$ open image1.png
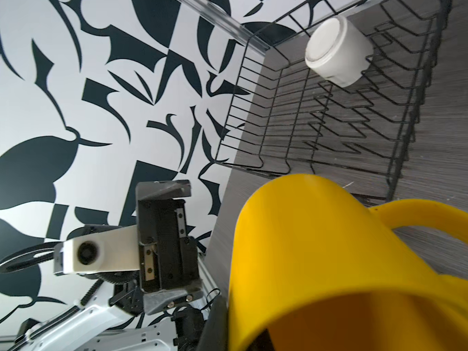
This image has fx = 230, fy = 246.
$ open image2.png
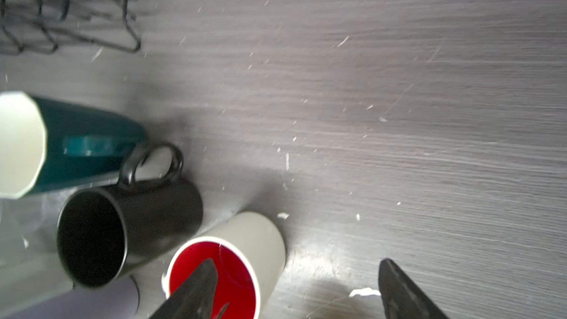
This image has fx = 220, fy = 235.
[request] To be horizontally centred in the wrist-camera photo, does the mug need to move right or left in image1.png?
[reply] Left
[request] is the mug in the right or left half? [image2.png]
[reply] Left
